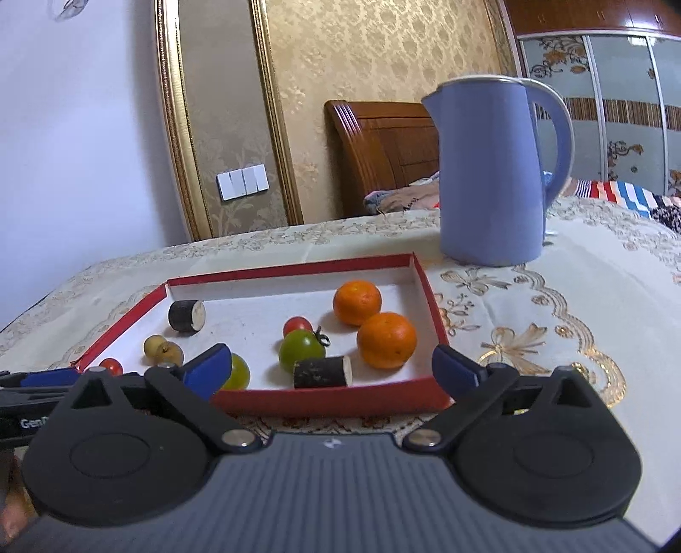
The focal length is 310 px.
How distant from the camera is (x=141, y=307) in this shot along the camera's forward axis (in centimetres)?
33.3

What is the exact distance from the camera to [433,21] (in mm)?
1474

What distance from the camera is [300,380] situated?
18.4 centimetres

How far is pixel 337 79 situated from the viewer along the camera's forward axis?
3.905 feet

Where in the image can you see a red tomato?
(296, 325)

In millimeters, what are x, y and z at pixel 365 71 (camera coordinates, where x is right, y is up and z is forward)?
(160, 921, 1264)

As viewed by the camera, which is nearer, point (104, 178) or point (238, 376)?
point (238, 376)

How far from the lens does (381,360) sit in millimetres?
215

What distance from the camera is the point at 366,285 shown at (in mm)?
283

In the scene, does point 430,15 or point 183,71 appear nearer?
point 183,71

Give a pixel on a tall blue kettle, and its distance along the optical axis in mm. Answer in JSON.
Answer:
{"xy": [493, 169], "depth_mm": 319}

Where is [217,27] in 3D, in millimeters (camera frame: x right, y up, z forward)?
(-396, 838, 811)

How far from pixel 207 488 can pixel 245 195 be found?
105.7 cm

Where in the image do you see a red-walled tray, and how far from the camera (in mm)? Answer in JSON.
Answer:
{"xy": [331, 402], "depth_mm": 173}

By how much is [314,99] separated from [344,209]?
47.9 cm

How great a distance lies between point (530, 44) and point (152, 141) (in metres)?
3.670

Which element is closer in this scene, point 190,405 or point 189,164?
point 190,405

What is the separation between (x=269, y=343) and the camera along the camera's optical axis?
278mm

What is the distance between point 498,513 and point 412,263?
30.5 centimetres

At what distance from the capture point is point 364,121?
1.225 metres
